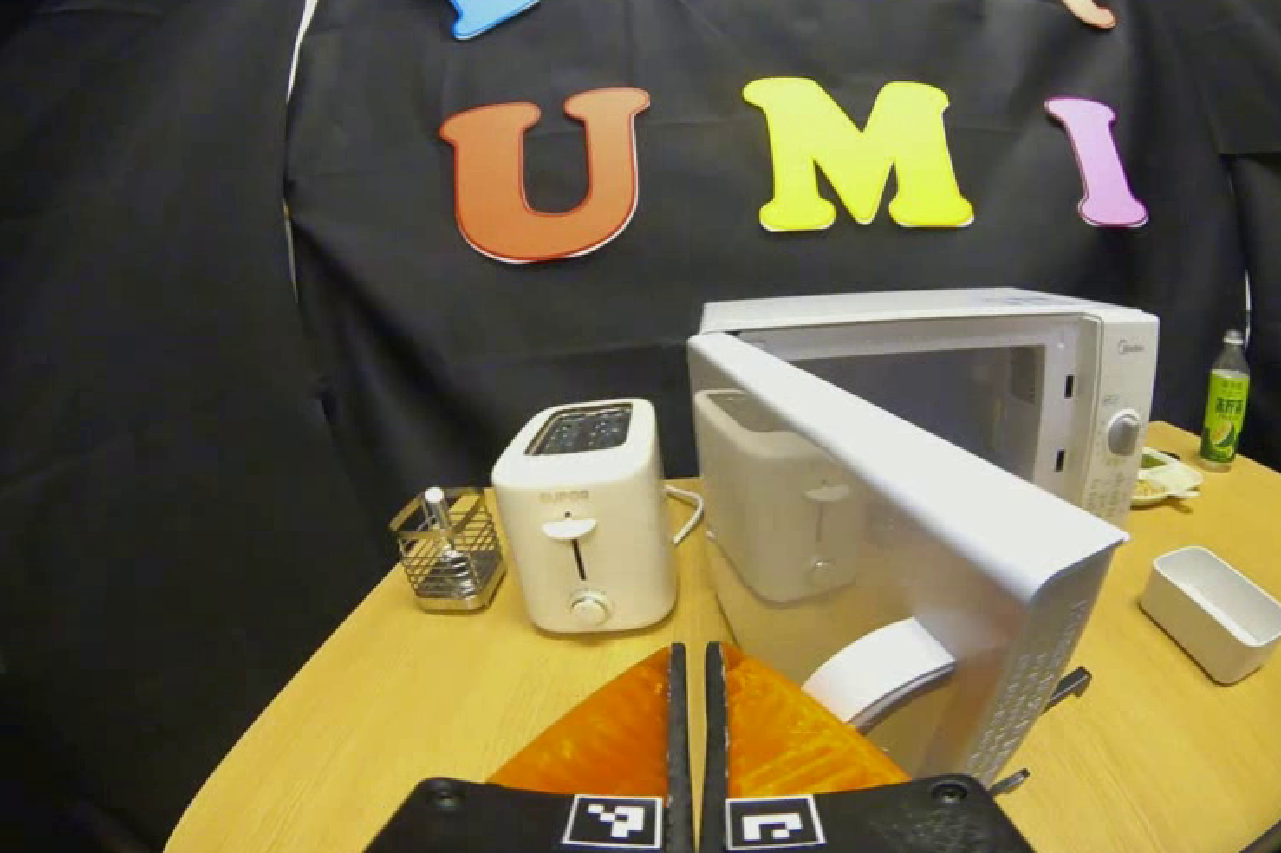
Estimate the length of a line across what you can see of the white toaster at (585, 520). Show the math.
Real span ~ 11.8 cm
Edges: (505, 535), (664, 506)
Span in the image = sqrt((664 - 505)**2 + (535 - 506)**2) = 162 px
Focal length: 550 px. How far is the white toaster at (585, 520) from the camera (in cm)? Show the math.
Distance from the camera = focal length * real span / span in the image = 550 * 11.8 / 162 = 40.1 cm
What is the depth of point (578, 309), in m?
0.743
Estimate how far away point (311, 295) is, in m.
0.655
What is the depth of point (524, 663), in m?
0.367
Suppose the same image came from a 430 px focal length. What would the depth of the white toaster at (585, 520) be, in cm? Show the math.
Distance from the camera = focal length * real span / span in the image = 430 * 11.8 / 162 = 31.3 cm
